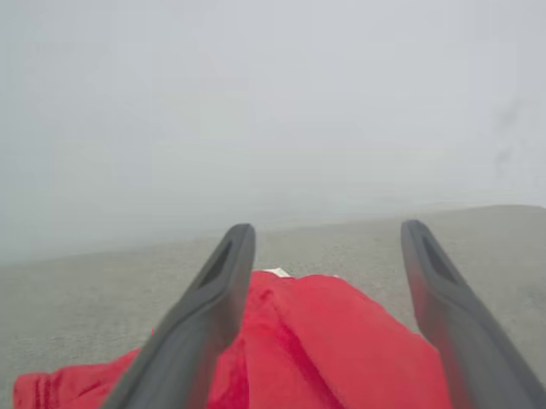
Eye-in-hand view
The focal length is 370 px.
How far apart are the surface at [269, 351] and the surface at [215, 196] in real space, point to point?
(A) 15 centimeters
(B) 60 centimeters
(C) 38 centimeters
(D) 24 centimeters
C
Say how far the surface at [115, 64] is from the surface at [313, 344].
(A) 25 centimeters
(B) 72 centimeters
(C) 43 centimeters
C
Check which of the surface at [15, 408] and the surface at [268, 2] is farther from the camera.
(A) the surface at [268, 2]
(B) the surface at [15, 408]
A
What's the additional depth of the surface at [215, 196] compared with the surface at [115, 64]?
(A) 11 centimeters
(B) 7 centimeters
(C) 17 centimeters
A
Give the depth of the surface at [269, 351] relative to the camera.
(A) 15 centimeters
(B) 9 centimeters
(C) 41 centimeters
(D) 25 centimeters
D
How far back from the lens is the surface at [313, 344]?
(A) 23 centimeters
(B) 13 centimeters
A
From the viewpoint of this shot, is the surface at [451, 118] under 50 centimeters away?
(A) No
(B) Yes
A
